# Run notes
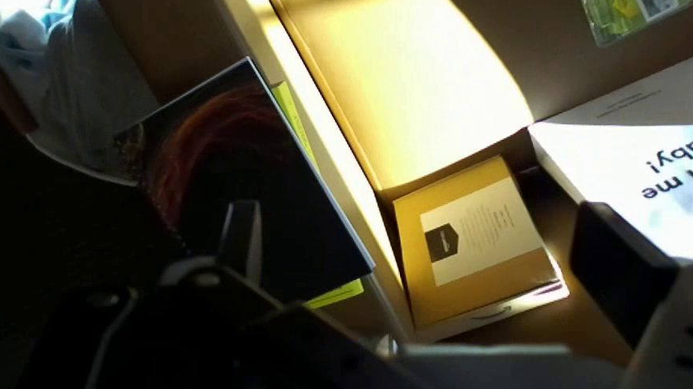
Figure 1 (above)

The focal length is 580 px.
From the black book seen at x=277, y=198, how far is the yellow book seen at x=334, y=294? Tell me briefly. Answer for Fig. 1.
~11.0 cm
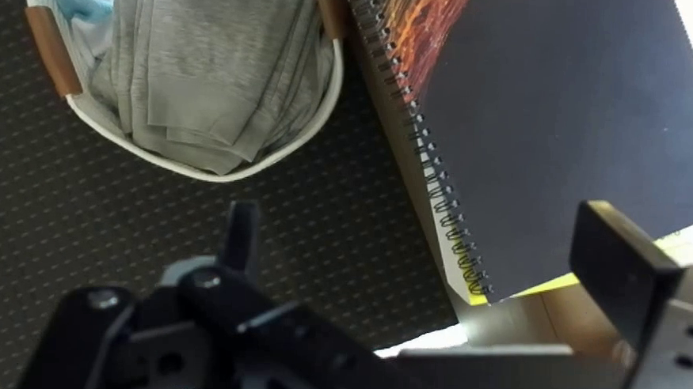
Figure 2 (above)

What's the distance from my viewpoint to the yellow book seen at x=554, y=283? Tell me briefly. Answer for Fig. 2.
About 33.5 cm.
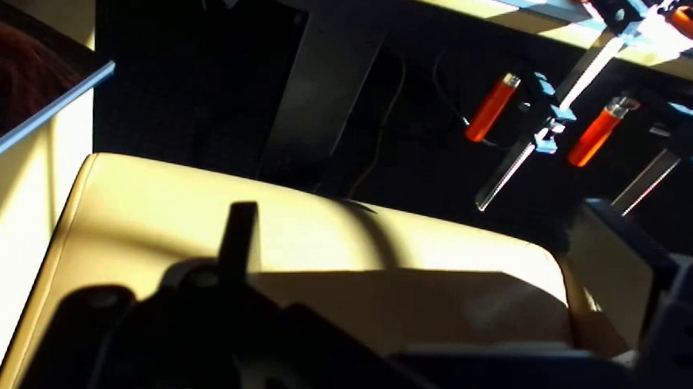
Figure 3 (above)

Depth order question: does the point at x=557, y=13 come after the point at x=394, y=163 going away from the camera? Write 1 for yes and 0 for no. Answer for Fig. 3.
0
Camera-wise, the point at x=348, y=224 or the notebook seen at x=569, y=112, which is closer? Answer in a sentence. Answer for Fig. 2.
The notebook seen at x=569, y=112 is closer.
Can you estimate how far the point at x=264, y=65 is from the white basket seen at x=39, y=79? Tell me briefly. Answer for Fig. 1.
58.3 cm or so.
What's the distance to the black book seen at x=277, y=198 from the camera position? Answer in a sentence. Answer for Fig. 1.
Its depth is about 51.3 cm.
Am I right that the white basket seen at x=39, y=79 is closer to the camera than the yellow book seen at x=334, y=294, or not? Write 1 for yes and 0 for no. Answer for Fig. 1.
0
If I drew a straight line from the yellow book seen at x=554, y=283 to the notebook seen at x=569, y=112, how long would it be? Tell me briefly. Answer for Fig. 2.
9.5 cm or so.
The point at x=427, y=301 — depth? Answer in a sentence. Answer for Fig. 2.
That's 105.2 cm.
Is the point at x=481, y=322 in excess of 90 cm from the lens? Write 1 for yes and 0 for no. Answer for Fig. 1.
0
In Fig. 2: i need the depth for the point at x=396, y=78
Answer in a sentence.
It's about 31.9 cm away.
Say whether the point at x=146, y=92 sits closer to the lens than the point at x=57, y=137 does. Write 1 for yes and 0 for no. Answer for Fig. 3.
0
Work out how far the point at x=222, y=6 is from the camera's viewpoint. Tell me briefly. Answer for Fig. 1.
Somewhere near 50.6 cm.
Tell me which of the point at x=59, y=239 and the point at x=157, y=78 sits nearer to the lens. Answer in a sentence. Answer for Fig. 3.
The point at x=59, y=239 is the nearer one.
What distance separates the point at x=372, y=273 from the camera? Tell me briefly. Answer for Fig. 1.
Looks like 59.0 cm.
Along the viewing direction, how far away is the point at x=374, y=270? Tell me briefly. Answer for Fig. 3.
59.4 cm from the camera.
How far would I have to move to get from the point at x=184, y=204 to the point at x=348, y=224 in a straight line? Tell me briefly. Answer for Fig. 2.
Close to 29.7 cm.
